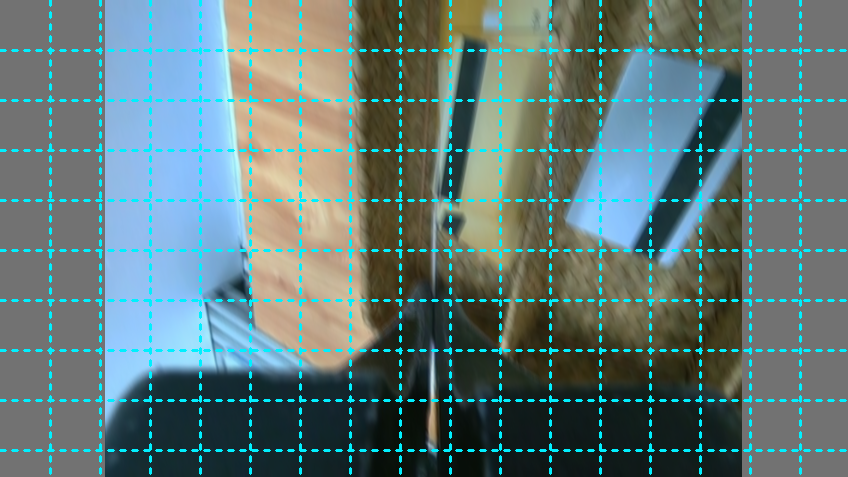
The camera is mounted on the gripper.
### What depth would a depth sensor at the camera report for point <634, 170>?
19.1 cm.

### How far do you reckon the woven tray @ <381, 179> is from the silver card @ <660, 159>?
12.9 cm.

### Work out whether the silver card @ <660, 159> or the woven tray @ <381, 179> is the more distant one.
The woven tray.

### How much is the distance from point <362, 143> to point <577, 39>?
9.5 cm.

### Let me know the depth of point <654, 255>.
20.1 cm.

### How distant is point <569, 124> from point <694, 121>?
5.1 cm.

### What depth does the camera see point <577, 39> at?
14.5 cm.

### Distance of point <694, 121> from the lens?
17.1 cm.

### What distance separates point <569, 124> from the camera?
17.5 cm.

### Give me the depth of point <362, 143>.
19.1 cm.

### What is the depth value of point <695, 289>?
20.0 cm.

